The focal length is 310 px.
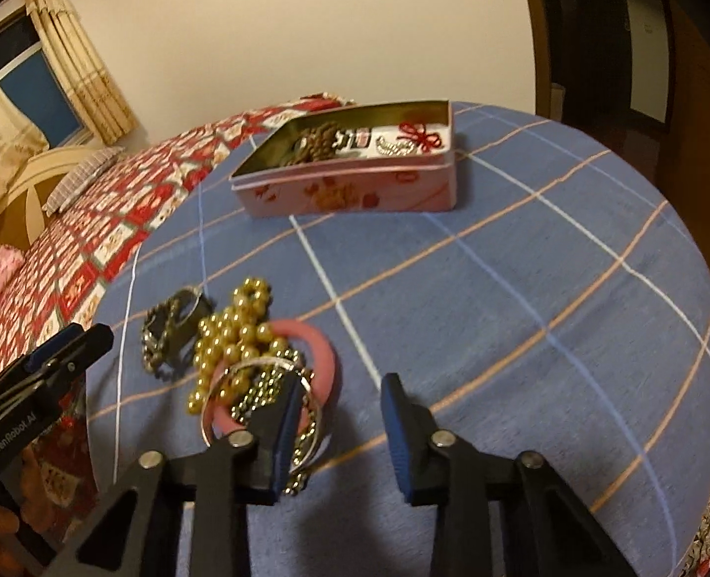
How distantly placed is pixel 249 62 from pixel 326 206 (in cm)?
175.3

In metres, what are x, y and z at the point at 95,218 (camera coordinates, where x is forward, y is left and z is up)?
(0.581, 0.698, 0.205)

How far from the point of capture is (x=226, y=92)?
5.087 feet

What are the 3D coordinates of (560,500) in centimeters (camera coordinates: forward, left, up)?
(4.5, -4.9, -4.8)

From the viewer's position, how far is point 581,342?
126 mm

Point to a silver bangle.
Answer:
(257, 364)

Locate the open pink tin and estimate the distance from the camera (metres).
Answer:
(346, 191), 0.229 metres

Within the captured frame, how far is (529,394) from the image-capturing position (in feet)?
0.391

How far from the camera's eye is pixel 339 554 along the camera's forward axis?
0.292 ft

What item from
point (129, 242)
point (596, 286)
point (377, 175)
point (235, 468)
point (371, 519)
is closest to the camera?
point (235, 468)

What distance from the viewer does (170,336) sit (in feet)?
0.566

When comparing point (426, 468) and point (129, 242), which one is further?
point (129, 242)

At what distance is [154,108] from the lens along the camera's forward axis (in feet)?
5.392

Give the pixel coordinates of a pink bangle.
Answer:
(319, 344)

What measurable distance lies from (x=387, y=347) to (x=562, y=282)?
0.116 metres

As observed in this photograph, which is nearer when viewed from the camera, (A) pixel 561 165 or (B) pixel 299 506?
(B) pixel 299 506

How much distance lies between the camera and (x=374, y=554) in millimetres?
87

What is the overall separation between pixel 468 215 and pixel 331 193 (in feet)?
0.356

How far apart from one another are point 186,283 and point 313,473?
199 millimetres

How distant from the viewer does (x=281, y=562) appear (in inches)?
3.44
